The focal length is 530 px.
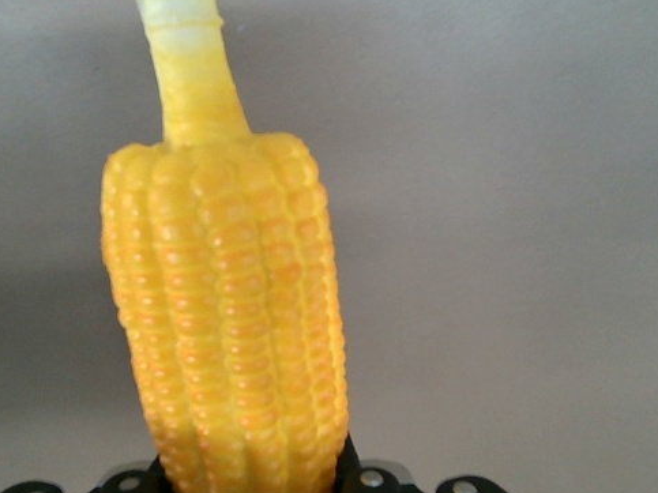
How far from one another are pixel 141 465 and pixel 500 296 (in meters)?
0.28

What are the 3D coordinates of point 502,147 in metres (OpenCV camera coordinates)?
(0.089, -0.051, 0.276)

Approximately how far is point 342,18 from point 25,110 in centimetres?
17.5

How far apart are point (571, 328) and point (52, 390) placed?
34.5cm

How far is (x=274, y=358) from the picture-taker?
0.10 metres

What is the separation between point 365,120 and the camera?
0.895 ft

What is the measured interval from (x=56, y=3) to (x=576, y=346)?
348mm

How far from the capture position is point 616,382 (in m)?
0.34

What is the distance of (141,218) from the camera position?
0.09m

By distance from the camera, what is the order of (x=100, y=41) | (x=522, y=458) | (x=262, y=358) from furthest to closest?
(x=522, y=458) → (x=100, y=41) → (x=262, y=358)

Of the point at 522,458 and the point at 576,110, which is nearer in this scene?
the point at 576,110

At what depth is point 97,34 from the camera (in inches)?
10.00

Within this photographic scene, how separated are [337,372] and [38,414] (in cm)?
34.3

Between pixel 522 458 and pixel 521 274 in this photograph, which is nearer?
pixel 521 274

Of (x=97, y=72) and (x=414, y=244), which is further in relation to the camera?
(x=414, y=244)

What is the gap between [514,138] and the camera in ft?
0.90

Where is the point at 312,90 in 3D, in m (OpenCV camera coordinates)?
(-0.009, -0.079, 0.266)

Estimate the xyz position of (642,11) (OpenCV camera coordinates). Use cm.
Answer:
(14.4, -10.9, 24.8)

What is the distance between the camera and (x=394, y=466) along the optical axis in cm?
38.1

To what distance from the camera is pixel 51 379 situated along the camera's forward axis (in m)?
0.35

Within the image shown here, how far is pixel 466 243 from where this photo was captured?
11.85 inches

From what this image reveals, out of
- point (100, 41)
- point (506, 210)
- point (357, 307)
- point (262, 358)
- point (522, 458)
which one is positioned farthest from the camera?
point (522, 458)

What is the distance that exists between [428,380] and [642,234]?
0.494ft
